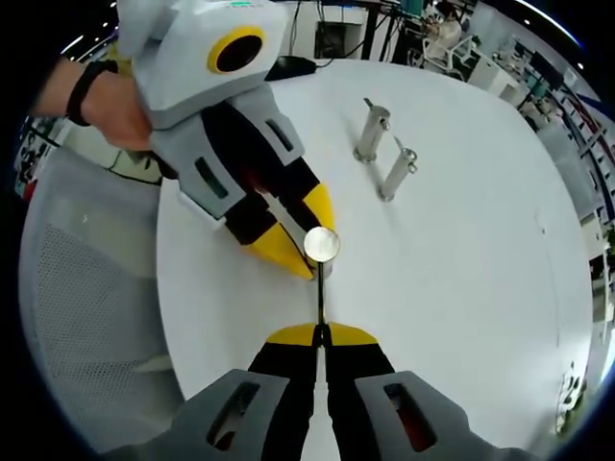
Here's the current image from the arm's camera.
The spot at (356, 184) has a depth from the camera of 20.0 cm.
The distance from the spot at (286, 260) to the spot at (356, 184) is 12.1 cm.
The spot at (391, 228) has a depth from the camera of 18.5 cm.
